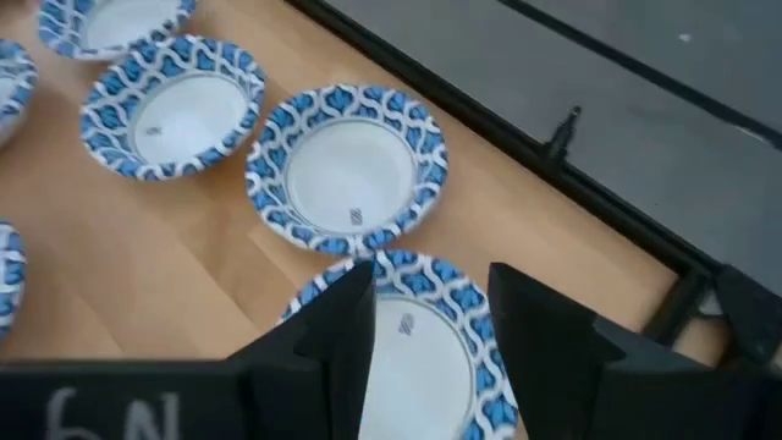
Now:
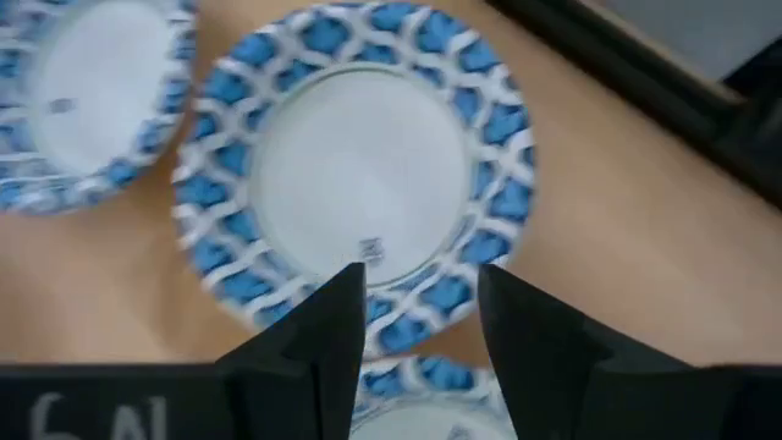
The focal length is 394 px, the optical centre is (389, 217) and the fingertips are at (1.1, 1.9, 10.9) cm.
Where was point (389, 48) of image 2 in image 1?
[373, 108]
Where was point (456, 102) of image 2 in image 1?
[408, 135]
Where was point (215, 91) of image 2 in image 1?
[275, 118]
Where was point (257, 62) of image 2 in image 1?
[299, 108]
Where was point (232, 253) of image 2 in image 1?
[277, 202]
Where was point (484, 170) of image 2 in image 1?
[422, 166]
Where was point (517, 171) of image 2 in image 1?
[438, 162]
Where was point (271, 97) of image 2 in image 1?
[303, 129]
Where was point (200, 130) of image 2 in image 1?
[263, 137]
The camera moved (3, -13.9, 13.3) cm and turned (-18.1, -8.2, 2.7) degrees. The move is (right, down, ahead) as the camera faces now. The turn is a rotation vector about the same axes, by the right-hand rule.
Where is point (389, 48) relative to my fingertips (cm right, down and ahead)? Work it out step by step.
Same point in image 1: (373, 108)
Lens distortion: small
Corrected for the turn = (373, 108) rotated by (18.1, 8.2, -2.7) degrees = (423, -46)
Shift in y = -46 − 48 = -94 px
Pixels from centre = -46 − 217 = -263 px
Depth = (focal length × move down − pixels from centre × move ahead) / shift = (394 × (-13.9) − (-263) × 13.3) / (-94) = (-5476.6 − (-3497.9)) / (-94) = -1978.7 / (-94) = 21.1 cm
Right of the camera = (x − centre x) × depth / focal length = (389 − 389) × 21.1 / 394 = 0.0 cm
Down from the camera = (y − centre y) × depth / focal length = (48 − 217) × 21.1 / 394 = -9.1 cm
From the fingertips = (right, down, depth) − fingertips = (0.0, -9.1, 21.1) − (1.1, 1.9, 10.9) = (-1.1, -11.0, 10.2) cm
Between the fingers? no
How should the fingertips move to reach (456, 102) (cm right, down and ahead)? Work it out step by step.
Same point in image 1: (408, 135)
Lens distortion: small
Corrected for the turn = (408, 135) rotated by (18.1, 8.2, -2.7) degrees = (464, -15)
Shift in y = -15 − 102 = -117 px
Pixels from centre = -15 − 217 = -232 px
Depth = (focal length × move down − pixels from centre × move ahead) / shift = (394 × (-13.9) − (-232) × 13.3) / (-117) = (-5476.6 − (-3085.6)) / (-117) = -2391 / (-117) = 20.4 cm
Right of the camera = (x − centre x) × depth / focal length = (456 − 389) × 20.4 / 394 = 3.5 cm
Down from the camera = (y − centre y) × depth / focal length = (102 − 217) × 20.4 / 394 = -6.0 cm
From the fingertips = (right, down, depth) − fingertips = (3.5, -6.0, 20.4) − (1.1, 1.9, 10.9) = (2.4, -7.9, 9.5) cm
Between the fingers? no
